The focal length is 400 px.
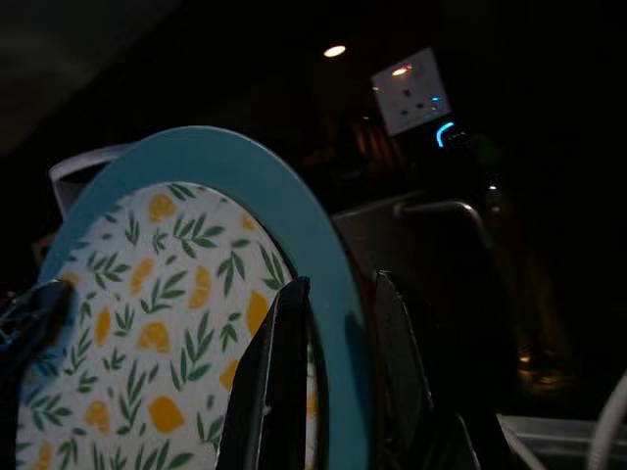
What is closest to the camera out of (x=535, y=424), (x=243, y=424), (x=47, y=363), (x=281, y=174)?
(x=243, y=424)

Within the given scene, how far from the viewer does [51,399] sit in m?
0.201

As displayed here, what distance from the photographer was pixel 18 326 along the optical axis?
205 mm

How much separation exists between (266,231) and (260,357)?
72 millimetres

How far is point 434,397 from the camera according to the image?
0.220ft

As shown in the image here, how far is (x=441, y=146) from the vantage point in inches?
18.85

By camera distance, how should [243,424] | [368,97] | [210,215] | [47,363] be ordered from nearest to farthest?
[243,424], [210,215], [47,363], [368,97]

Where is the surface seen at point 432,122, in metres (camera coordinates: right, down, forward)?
(0.140, -0.125, 0.480)

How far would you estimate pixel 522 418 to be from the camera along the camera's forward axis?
0.405 meters

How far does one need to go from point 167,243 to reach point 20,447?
13.4 centimetres

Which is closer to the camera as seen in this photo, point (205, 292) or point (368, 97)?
point (205, 292)

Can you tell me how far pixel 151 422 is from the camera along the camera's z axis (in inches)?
6.36

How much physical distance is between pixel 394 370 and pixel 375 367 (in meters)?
0.022

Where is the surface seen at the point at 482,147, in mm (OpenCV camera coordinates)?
(185, -88, 443)

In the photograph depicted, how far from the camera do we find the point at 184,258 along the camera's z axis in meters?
0.175

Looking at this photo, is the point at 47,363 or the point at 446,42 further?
the point at 446,42

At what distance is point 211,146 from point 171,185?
0.033m

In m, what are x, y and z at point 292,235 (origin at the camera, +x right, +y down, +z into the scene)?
(-0.008, 0.003, 0.136)

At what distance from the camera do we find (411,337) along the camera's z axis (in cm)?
7.9

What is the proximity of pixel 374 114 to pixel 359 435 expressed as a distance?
0.464 meters

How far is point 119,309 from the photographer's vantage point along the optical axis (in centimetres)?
19.2

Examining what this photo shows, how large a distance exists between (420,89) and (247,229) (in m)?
0.398

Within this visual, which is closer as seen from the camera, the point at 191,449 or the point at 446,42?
the point at 191,449
